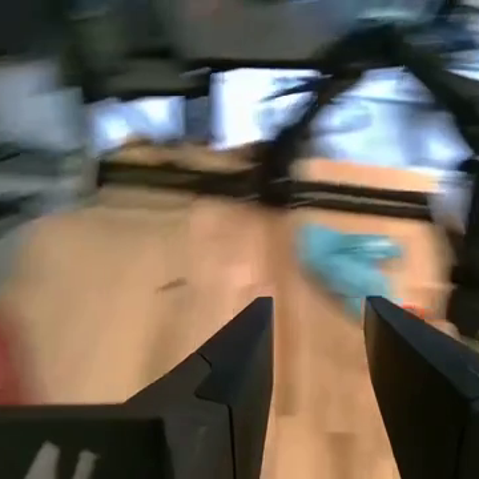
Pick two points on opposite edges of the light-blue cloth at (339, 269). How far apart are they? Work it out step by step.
Real span ≈ 15.4 cm
Edges: (302, 264), (387, 277)
Apparent span = sqrt((387 - 302)^2 + (277 - 264)^2) = 86 px
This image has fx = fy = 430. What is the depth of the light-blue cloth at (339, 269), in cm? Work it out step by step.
Distance from the camera = focal length * real span / apparent span = 430 * 15.4 / 86 = 77.0 cm
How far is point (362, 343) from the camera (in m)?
0.707
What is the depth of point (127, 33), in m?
1.196
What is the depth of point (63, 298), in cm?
68.4
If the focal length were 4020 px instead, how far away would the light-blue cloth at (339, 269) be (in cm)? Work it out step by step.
Distance from the camera = focal length * real span / apparent span = 4020 * 15.4 / 86 = 719.9 cm
